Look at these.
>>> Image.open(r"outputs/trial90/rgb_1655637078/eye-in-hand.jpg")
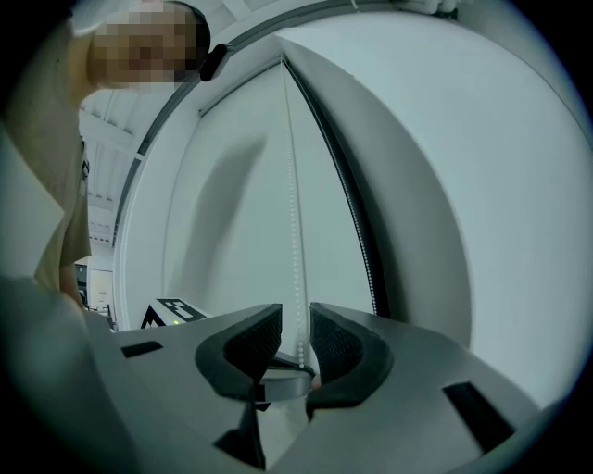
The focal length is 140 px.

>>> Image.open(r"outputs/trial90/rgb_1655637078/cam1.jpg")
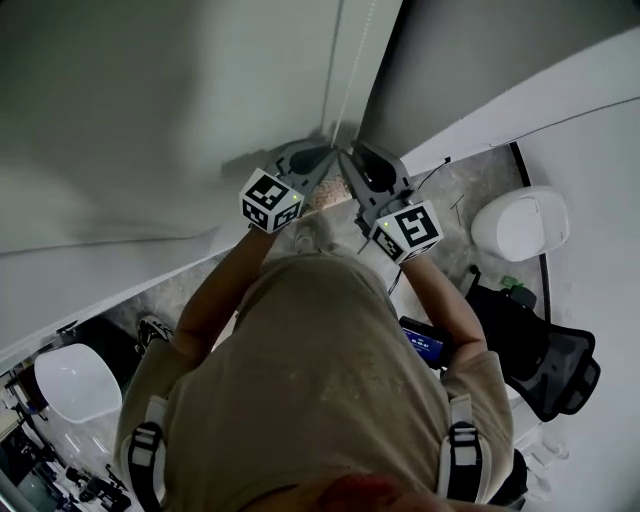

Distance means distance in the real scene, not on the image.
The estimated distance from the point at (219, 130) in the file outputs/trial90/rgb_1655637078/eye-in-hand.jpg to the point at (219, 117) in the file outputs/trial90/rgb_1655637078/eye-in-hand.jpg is 219 mm.
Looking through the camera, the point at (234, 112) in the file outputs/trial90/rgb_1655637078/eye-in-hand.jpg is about 525 mm away.
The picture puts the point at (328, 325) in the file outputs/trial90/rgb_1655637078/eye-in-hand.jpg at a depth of 75 mm.
